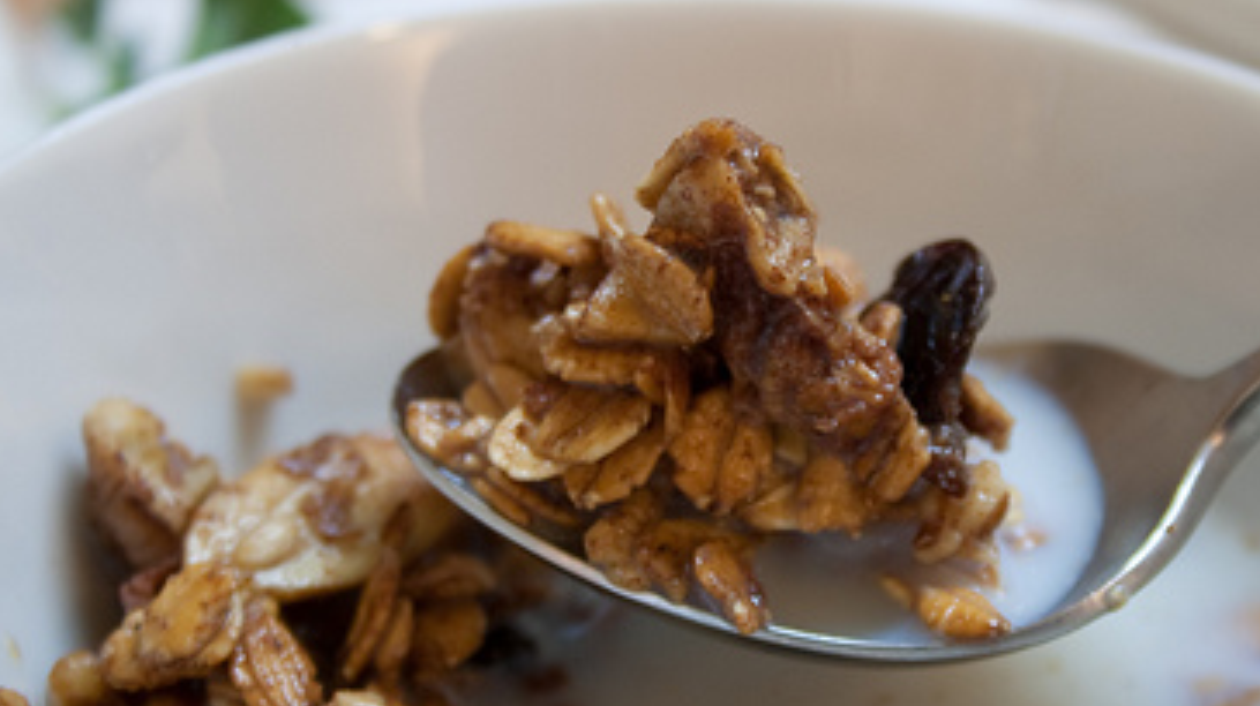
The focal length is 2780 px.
the nut piece at [320, 517] / the dried fruit piece at [939, 340] distance: 4.5 cm.
the nut piece at [320, 517] distance from viewpoint: 19.3 cm.
depth reading for the point at [330, 254]: 21.3 cm.
the dried fruit piece at [939, 340] depth estimate: 18.6 cm.
lens-to-point at [1192, 74] distance: 21.4 cm.
the point at [365, 541] z-depth: 19.3 cm.
